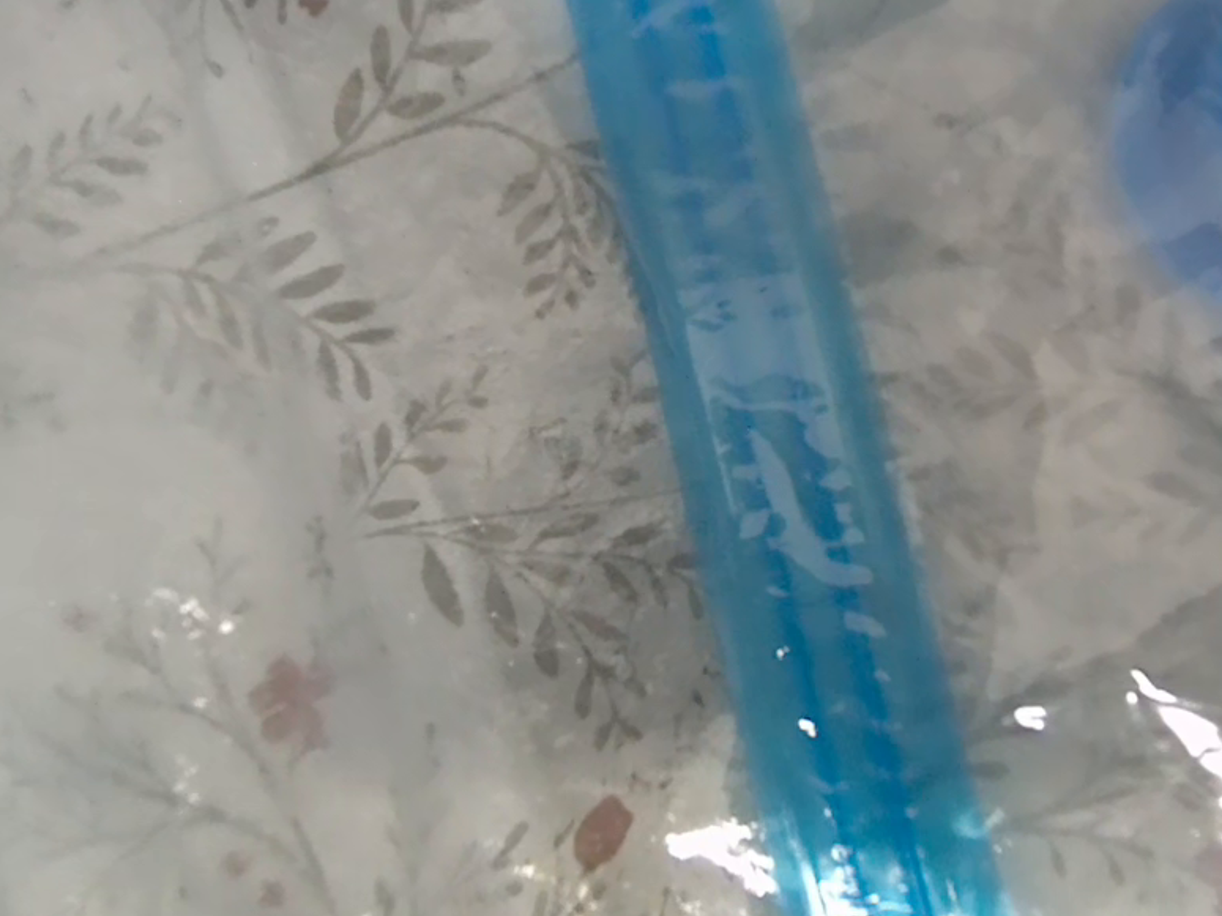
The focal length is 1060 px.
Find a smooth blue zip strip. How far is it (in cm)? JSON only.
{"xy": [808, 562], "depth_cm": 15.7}
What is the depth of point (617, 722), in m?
0.15
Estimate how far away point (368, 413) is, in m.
0.16
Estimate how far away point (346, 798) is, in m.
0.15
